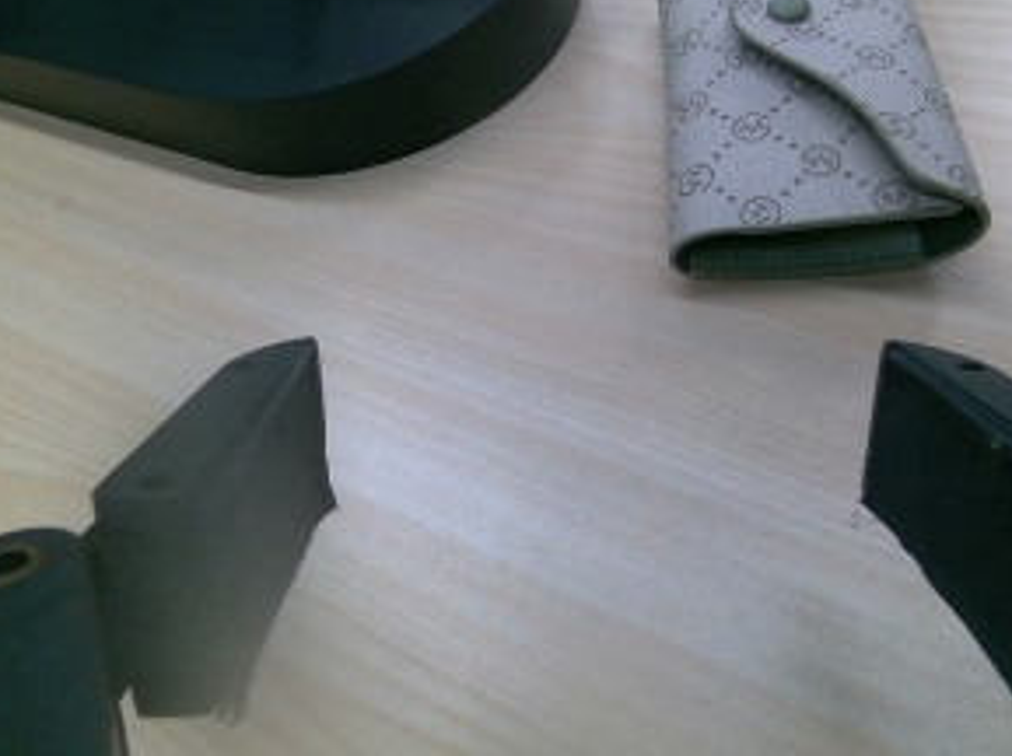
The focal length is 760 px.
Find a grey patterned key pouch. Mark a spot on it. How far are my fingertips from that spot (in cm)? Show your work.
Where the fingertips would meet: pixel (587, 379), depth ~ 11.2 cm
Grey patterned key pouch: pixel (821, 166), depth ~ 16.6 cm
Ahead = object depth - fingertip depth = 16.6 - 11.2 = 5.4 cm
Right of the fingertips ~ 5.5 cm
Down from the fingertips ~ -4.3 cm
Straight-line distance = sqrt(ahead**2 + right**2 + down**2) = sqrt(5.4**2 + 5.5**2 + (-4.3)**2) = 8.8 cm
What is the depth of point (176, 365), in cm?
19.7
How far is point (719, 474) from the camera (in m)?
0.15
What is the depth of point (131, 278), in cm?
22.0
